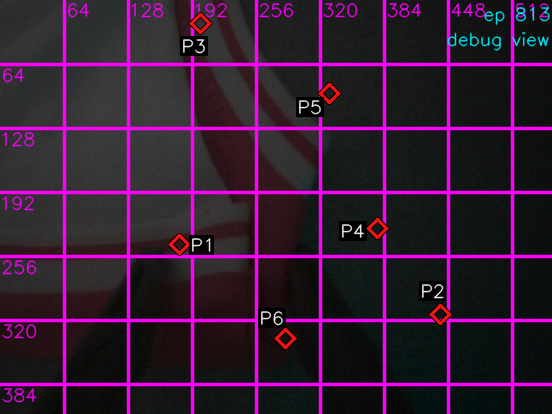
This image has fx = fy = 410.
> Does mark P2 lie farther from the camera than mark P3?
Nope.
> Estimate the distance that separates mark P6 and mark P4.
3.5 cm.
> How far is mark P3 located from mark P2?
10.2 cm.
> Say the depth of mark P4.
10.4 cm.
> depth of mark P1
10.4 cm.
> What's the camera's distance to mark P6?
9.8 cm.
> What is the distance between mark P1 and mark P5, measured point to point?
5.8 cm.
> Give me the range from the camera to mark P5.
11.6 cm.
